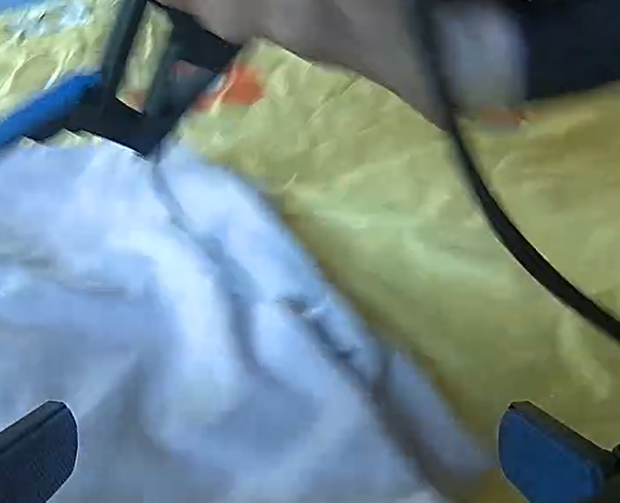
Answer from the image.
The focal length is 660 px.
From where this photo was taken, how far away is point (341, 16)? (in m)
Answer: approx. 0.151 metres
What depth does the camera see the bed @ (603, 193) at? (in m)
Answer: approx. 0.313 metres
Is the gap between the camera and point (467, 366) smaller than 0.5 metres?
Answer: yes
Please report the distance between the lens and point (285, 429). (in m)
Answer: approx. 0.196 metres
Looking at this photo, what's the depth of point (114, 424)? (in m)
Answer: approx. 0.191 metres
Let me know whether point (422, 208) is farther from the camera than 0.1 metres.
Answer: yes
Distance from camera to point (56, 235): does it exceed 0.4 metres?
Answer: no
